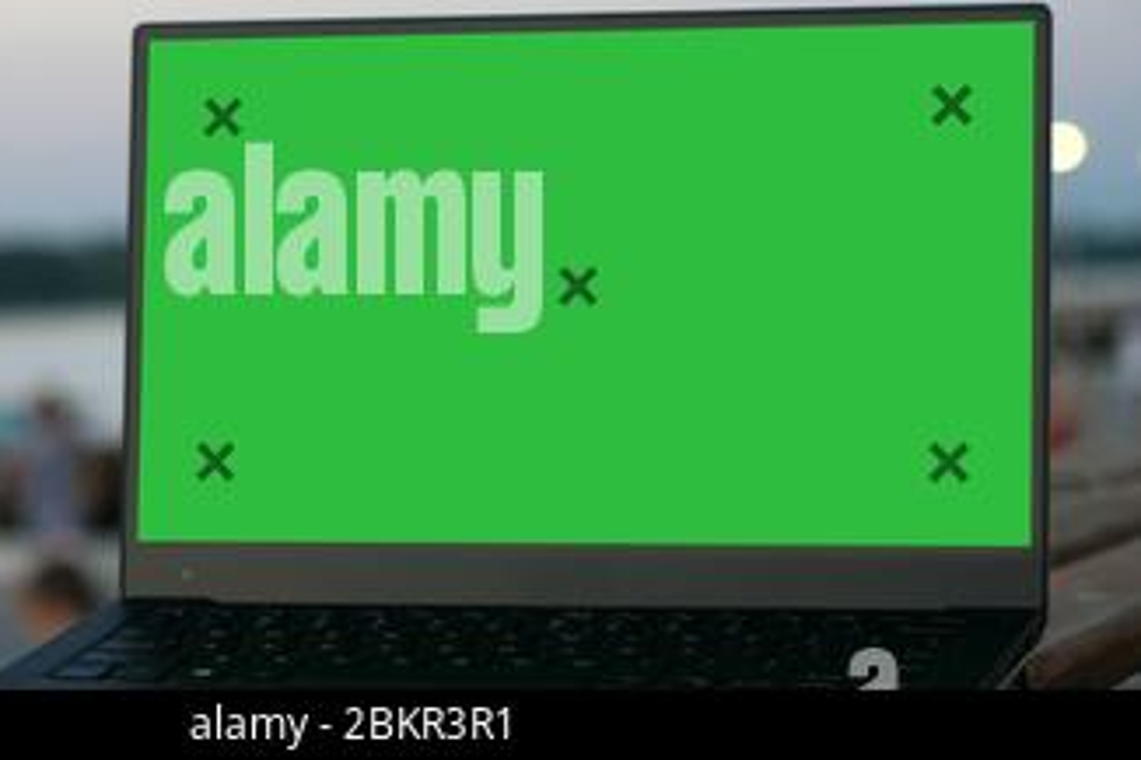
the laptop screen bezel long side: 12.3 inches
camera depth of the laptop: 46.7 inches
the laptop length estimate: 12.2 inches
the laptop keyboard span: 11.5 inches
distance the laptop at column 579, row 351 to the laptop screen bezel at column 586, row 565: 2.8 inches
